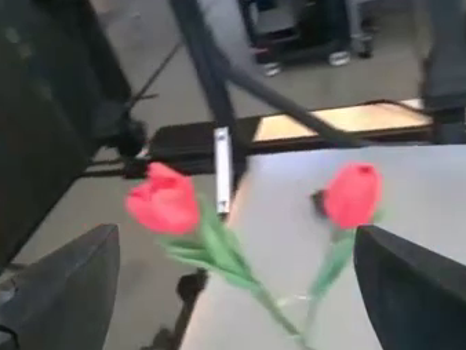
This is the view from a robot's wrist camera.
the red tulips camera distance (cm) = 33.6
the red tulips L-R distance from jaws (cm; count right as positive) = -3.2
